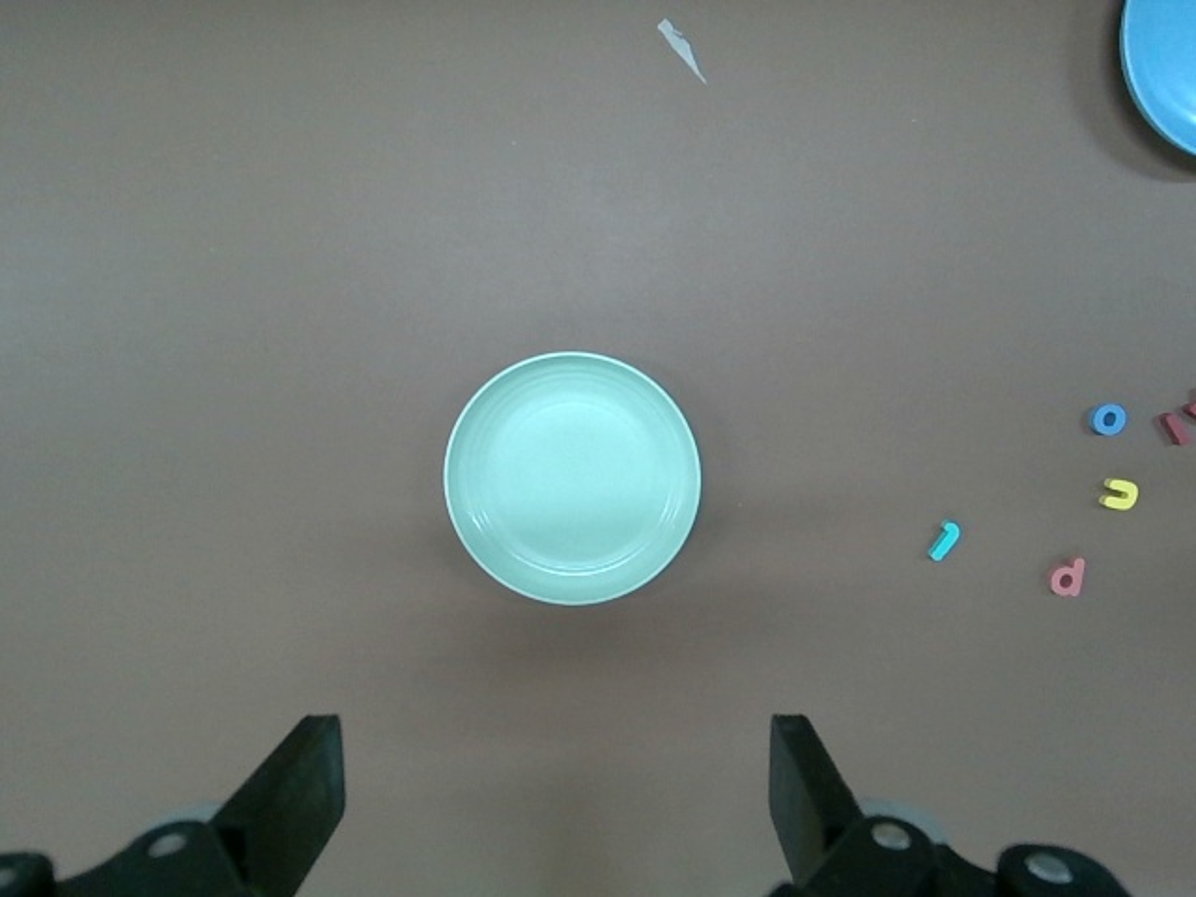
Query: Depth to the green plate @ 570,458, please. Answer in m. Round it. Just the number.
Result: 0.58
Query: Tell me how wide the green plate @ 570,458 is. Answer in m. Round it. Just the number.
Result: 0.20
